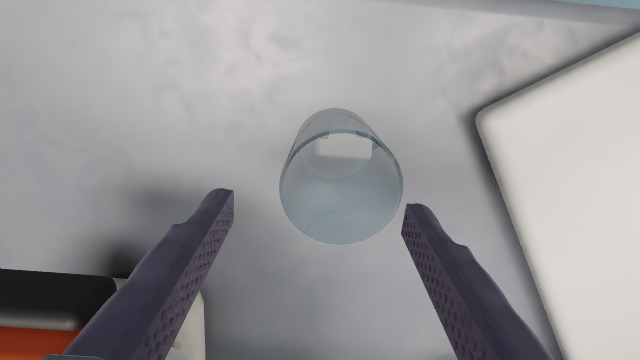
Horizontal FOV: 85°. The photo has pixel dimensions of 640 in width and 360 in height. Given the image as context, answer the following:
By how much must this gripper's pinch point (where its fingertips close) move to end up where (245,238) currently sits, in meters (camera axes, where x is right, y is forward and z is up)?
(-0.063, 0.131, -0.035)

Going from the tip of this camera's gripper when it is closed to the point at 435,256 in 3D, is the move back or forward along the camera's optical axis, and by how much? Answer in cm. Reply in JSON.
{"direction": "back", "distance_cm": 4.3}

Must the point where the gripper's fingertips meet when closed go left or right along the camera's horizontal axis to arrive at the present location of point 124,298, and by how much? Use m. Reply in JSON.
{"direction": "left", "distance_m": 0.049}

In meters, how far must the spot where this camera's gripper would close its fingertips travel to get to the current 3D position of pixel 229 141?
0.131

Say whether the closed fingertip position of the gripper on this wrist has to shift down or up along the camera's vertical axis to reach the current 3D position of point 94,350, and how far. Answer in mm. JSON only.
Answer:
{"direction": "down", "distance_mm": 20}

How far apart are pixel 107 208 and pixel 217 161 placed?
0.103 m

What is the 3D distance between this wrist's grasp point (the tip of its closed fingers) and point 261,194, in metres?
0.126

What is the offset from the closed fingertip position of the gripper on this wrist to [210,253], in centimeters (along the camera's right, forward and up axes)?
(-4.0, -4.0, -1.1)

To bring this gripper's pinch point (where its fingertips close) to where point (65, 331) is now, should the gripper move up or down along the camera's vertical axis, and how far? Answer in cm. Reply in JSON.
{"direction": "down", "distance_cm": 4.1}

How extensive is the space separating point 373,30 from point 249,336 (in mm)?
290

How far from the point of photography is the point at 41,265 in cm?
30.7

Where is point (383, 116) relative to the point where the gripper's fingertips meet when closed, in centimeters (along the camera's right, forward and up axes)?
(4.8, 9.5, 6.3)

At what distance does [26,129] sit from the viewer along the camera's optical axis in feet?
0.870

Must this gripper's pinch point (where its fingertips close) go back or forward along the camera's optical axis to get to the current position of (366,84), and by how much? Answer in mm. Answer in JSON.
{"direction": "forward", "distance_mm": 87}

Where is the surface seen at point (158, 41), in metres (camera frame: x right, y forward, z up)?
(-0.113, 0.244, 0.097)

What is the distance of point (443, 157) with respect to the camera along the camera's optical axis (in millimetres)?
274

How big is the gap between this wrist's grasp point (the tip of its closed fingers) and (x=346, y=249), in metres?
0.144

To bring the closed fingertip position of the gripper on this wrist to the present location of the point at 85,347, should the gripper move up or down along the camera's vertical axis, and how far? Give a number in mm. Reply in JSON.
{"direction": "down", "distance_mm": 20}

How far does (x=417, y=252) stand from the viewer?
0.142 metres

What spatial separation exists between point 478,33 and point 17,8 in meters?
0.315
